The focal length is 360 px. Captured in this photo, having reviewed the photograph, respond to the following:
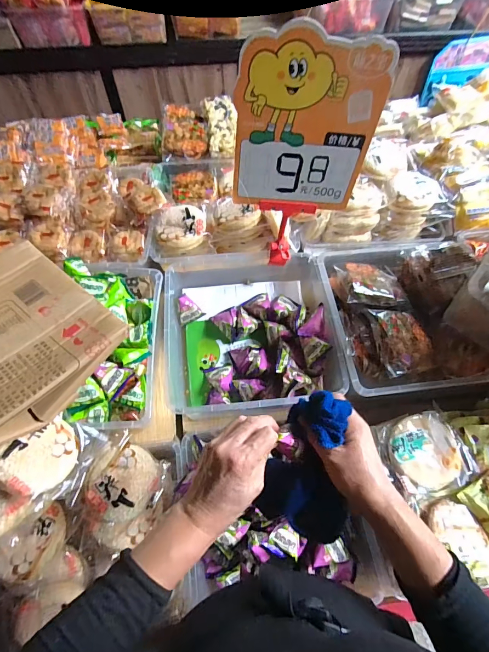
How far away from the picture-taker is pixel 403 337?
1.984ft

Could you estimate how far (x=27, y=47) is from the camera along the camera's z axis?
4.582ft

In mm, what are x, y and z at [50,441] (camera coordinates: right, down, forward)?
(-272, 163, 502)

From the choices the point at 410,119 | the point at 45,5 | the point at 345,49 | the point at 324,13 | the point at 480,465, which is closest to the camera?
the point at 345,49

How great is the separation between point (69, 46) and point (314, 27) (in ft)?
4.860

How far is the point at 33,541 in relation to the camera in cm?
51.4

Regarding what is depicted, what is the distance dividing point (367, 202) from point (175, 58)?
4.217ft

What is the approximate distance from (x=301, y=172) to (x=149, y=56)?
1353 millimetres

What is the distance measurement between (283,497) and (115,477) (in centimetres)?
24.1

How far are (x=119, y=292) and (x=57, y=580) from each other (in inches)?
18.01

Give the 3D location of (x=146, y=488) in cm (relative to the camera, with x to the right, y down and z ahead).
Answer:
(-14.9, 24.8, 54.5)

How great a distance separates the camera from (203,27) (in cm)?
142.5

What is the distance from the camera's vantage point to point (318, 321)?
0.661m

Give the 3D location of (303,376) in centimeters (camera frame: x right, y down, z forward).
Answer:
(10.3, 8.8, 61.9)

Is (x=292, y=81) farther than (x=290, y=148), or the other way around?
(x=290, y=148)

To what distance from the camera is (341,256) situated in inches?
28.22

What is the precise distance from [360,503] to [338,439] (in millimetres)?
65

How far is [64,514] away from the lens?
545 mm

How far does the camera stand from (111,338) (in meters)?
0.510

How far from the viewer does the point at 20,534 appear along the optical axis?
0.513m

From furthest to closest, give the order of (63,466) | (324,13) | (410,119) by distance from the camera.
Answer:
(324,13)
(410,119)
(63,466)

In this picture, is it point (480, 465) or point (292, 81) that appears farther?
point (480, 465)

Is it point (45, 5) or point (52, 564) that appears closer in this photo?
point (52, 564)
